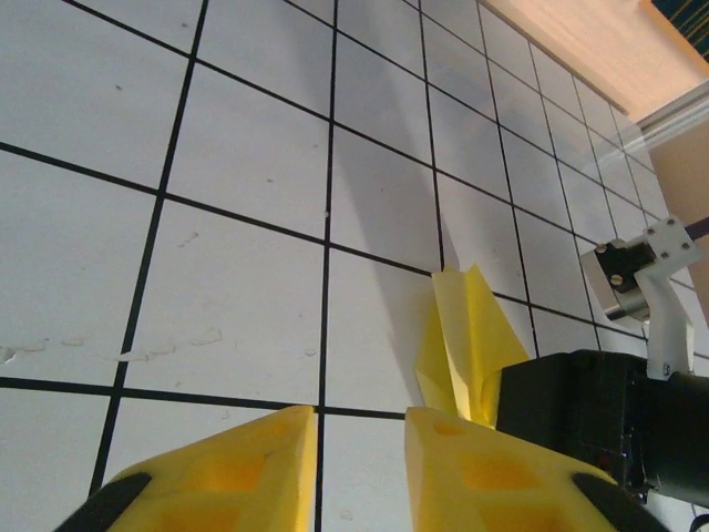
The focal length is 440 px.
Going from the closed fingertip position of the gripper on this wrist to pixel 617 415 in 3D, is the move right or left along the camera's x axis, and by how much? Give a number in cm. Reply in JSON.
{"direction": "right", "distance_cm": 11.3}

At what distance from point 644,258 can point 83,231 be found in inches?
10.76

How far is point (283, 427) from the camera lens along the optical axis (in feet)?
0.263

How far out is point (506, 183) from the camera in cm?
42.4

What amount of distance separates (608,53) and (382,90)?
0.484m

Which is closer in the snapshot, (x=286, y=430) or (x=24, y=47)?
(x=286, y=430)

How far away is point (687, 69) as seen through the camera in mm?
674

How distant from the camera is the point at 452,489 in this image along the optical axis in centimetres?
6.1

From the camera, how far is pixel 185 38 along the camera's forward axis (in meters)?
0.270

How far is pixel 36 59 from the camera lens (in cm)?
21.5

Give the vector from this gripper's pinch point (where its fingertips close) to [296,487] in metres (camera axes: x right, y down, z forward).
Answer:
(-0.011, 0.002, -0.022)

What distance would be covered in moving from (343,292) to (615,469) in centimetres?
16.1

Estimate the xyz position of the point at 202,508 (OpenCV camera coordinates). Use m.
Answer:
(-0.020, 0.033, 0.059)

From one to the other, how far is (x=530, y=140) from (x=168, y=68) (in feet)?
1.255

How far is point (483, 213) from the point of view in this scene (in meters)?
0.384

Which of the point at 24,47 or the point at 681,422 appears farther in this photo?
the point at 24,47

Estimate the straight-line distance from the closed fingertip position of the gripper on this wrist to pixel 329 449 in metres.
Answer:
0.148

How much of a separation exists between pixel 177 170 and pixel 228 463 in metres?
0.199

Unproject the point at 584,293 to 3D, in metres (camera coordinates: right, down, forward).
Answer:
(0.230, 0.024, 0.433)

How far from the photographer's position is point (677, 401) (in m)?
0.188

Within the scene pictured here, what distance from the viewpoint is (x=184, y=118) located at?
0.819 feet

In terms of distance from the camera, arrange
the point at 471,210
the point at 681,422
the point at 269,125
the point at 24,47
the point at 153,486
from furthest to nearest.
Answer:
the point at 471,210, the point at 269,125, the point at 24,47, the point at 681,422, the point at 153,486

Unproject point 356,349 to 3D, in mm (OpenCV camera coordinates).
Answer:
(2, 48, 259)

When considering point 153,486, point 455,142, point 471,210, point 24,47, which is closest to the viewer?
point 153,486

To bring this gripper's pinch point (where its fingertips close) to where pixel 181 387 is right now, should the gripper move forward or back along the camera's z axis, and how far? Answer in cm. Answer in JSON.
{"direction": "forward", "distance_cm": 10.5}

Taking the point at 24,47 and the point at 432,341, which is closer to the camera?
the point at 24,47

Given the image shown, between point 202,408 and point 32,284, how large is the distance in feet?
0.291
